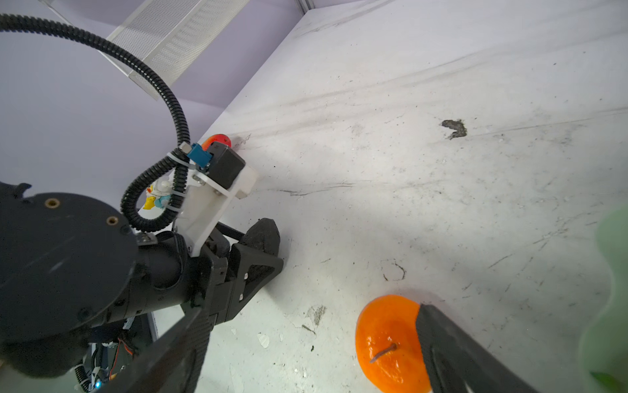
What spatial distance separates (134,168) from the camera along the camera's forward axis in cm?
54.1

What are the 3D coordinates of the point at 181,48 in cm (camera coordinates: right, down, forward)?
(-25.0, -26.1, 40.6)

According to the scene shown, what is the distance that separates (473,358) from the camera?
0.065 meters

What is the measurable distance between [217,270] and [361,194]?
0.577ft

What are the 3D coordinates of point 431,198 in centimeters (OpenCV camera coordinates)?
(12.2, 0.2, 23.5)

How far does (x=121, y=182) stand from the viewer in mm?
537

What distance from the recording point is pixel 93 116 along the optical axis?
458mm

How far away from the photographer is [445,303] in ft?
0.626

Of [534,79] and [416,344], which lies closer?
[416,344]

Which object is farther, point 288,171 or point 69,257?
point 288,171

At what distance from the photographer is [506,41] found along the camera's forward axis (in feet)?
0.924

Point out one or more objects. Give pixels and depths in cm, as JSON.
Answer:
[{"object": "tangerine", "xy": [388, 345], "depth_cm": 15.9}]

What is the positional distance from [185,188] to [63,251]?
0.092 metres

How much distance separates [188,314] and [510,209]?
251 mm

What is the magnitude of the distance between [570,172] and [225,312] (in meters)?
0.322

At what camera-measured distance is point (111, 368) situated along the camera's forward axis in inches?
12.92

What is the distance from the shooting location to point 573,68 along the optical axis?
230mm

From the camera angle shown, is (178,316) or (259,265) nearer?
(259,265)
